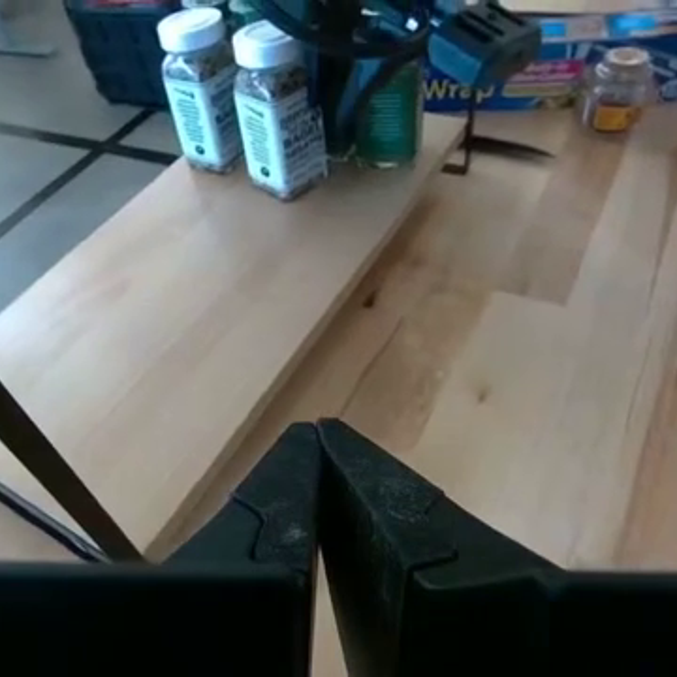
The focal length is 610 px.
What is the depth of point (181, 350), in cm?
34.9
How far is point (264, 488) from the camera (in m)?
0.08
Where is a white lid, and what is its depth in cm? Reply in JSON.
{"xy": [267, 47], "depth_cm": 35.7}
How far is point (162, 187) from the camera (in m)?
0.47
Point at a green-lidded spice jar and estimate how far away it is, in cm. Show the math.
Position in the image: (388, 130)
Edge pixels: (360, 113), (422, 113)
Span in pixels = 422 − 360 = 62 px
Physical span ≈ 4.1 cm
Distance = focal length × physical span / span in pixels = 610 × 4.1 / 62 = 40.3 cm
